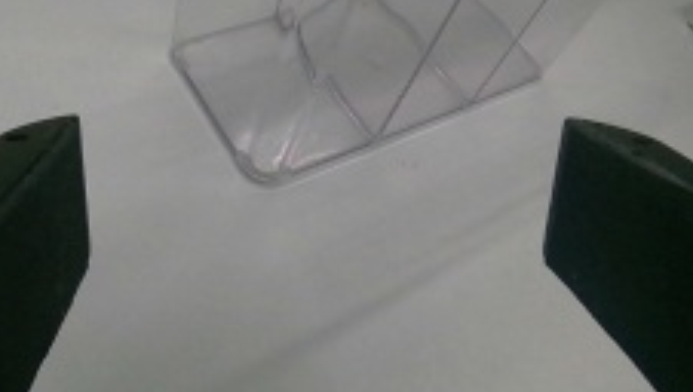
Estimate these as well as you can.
The nearer to the camera, of pixel (633, 341) and pixel (176, 286), is pixel (633, 341).
In the depth comparison of pixel (335, 369) and pixel (489, 295), the closer one is pixel (335, 369).
The distance between the lens and pixel (581, 234) is ten centimetres.
Depth comparison of pixel (243, 105) and pixel (47, 310): the farther is pixel (243, 105).
